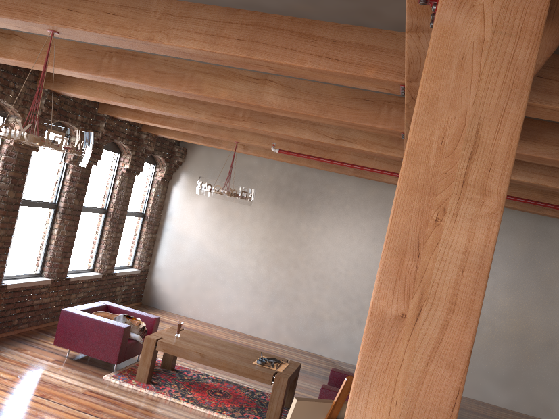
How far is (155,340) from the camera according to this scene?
695 centimetres

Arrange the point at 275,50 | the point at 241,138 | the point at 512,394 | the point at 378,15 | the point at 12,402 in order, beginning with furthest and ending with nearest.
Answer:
the point at 512,394, the point at 241,138, the point at 12,402, the point at 275,50, the point at 378,15

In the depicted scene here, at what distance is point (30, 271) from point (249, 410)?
3.56 metres

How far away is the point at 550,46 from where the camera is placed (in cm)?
213

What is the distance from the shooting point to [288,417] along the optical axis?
8.34ft

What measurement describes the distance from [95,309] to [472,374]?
20.8 feet

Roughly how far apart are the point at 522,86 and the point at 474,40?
0.18 m

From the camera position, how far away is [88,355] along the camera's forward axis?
703 cm

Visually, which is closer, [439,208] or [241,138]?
[439,208]

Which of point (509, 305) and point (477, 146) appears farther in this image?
point (509, 305)

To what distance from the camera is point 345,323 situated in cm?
1072

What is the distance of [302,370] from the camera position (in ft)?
30.9

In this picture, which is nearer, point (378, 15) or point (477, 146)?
point (477, 146)

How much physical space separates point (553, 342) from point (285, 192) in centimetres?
514

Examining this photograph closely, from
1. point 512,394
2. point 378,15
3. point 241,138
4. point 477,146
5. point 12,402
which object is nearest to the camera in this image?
point 477,146

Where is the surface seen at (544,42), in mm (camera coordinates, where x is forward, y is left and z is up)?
(2099, -914, 576)

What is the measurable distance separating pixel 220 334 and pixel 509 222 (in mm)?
5292

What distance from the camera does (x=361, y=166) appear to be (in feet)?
22.9

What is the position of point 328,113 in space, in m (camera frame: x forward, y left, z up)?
(4.74, -0.39, 0.76)

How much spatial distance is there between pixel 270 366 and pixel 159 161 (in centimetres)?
536

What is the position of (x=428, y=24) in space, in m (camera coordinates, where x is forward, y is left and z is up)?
(2.16, -0.53, 0.66)

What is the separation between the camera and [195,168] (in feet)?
37.5

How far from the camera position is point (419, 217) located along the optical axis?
170 cm
